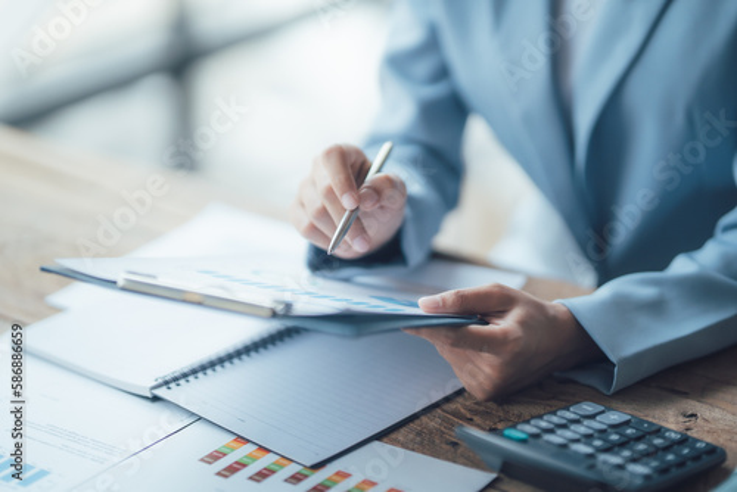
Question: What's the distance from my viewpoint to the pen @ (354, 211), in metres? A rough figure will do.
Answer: about 0.99 m

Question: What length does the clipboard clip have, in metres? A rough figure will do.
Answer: about 0.11 m

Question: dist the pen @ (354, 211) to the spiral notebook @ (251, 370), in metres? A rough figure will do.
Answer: about 0.15 m

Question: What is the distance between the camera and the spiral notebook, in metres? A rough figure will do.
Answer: about 0.94 m

